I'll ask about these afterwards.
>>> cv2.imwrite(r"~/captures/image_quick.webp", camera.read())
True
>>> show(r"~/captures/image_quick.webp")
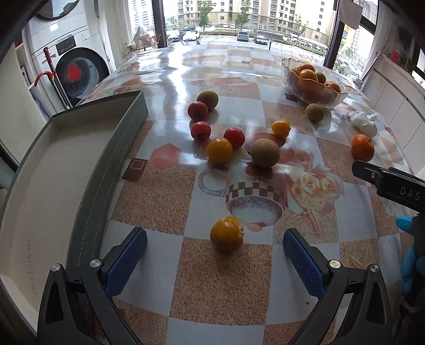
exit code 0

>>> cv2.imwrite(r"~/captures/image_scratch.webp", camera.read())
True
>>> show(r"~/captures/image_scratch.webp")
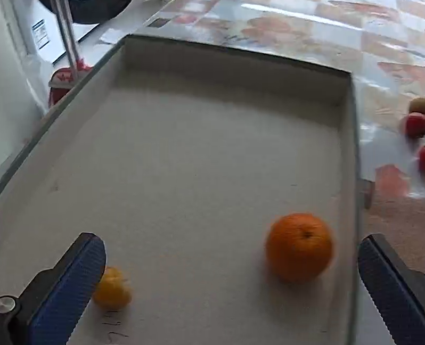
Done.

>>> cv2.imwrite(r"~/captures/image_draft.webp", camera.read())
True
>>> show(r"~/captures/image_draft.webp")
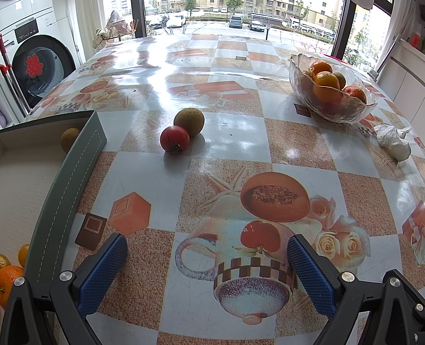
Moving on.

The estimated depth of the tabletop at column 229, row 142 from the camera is 16.6 centimetres.
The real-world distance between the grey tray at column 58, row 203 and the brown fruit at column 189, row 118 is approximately 11.9 centimetres.
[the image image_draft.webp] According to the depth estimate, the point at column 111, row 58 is 33.1 centimetres from the camera.
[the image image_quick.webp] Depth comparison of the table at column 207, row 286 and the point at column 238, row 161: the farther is the point at column 238, row 161.
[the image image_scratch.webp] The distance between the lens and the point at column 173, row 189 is 21.5 centimetres.
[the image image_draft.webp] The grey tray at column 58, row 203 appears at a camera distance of 9.3 centimetres.
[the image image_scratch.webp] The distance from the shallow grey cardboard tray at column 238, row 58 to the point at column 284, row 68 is 4.0 centimetres.
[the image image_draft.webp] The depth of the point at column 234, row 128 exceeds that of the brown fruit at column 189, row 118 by 2.4 centimetres.
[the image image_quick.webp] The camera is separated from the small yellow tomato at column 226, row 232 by 9.4 centimetres.
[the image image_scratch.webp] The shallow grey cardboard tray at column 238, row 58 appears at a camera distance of 26.8 centimetres.
